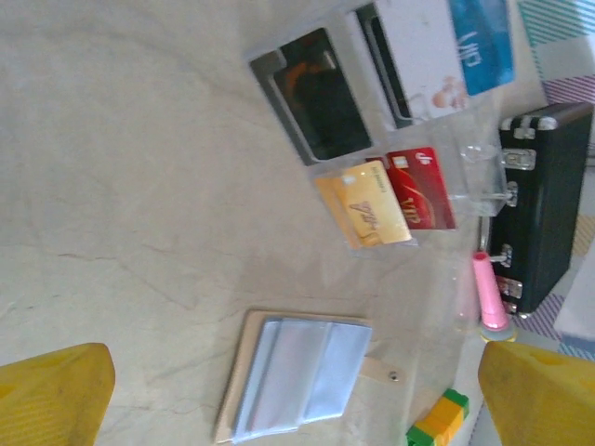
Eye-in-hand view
Prompt: Determine the physical width of the gold card located at 367,206.
1) 352 millimetres
2) 55 millimetres
3) 189 millimetres
4) 102 millimetres
Response: 2) 55 millimetres

Prompt: Compare the gold card located at 367,206 with the black case located at 544,195: which one is closer to the camera?
1) the black case
2) the gold card
Response: 2) the gold card

Prompt: When you look at this photo, can you tell me which of the two, the table located at 121,186 or the red card located at 423,186, is positioned farther away from the camera that took it?
1) the red card
2) the table
Response: 1) the red card

Prompt: Where along the depth axis is the holder located at 297,376, counting from the camera?
1) 308 millimetres
2) 634 millimetres
Response: 1) 308 millimetres

